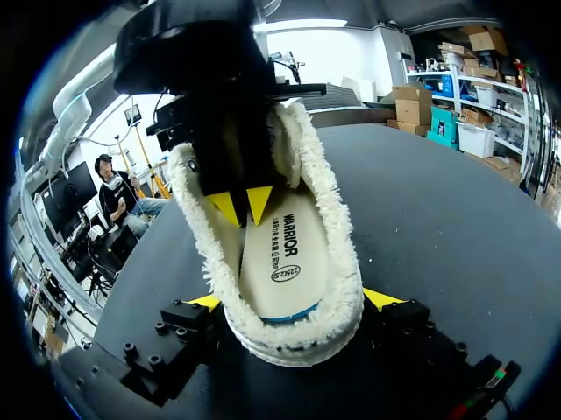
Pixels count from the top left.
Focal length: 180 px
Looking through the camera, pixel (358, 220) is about 0.16 m away.
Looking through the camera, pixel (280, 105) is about 0.11 m away.
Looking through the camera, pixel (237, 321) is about 0.07 m away.
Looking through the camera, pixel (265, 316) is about 0.08 m away.
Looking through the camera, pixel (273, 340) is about 0.06 m away.
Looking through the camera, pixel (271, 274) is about 0.10 m away.
